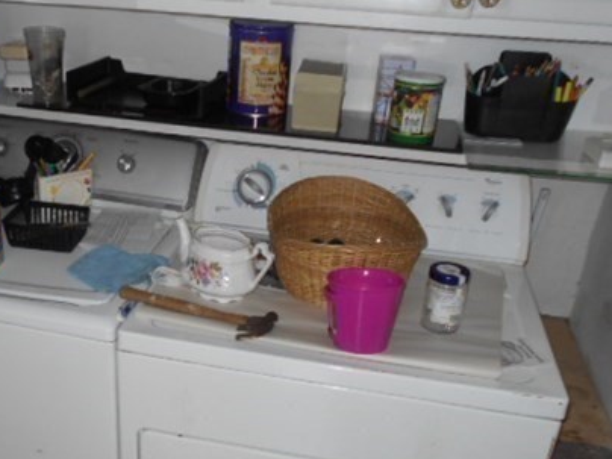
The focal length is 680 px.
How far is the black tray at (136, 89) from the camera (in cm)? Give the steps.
Opposite edges: (66, 81), (227, 97)
Actual size ≈ 37.9 cm
Size in pixels = √((227 − 66)² + (97 − 81)²) = 162 px
Depth = focal length × actual size ÷ size in pixels = 680 × 37.9 ÷ 162 = 159.1 cm
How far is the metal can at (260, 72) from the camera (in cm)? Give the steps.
Opposite edges: (265, 20), (257, 125)
Actual size ≈ 23.5 cm
Size in pixels = √((265 − 257)² + (125 − 20)²) = 105 px
Depth = focal length × actual size ÷ size in pixels = 680 × 23.5 ÷ 105 = 152.2 cm
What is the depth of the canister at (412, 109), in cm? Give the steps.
Opposite edges: (420, 72), (407, 146)
Actual size ≈ 15.1 cm
Size in pixels = √((420 − 407)² + (146 − 72)²) = 75 px
Depth = focal length × actual size ÷ size in pixels = 680 × 15.1 ÷ 75 = 136.9 cm
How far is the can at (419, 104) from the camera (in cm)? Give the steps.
Opposite edges: (420, 72), (407, 146)
Actual size ≈ 15.1 cm
Size in pixels = √((420 − 407)² + (146 − 72)²) = 75 px
Depth = focal length × actual size ÷ size in pixels = 680 × 15.1 ÷ 75 = 136.9 cm
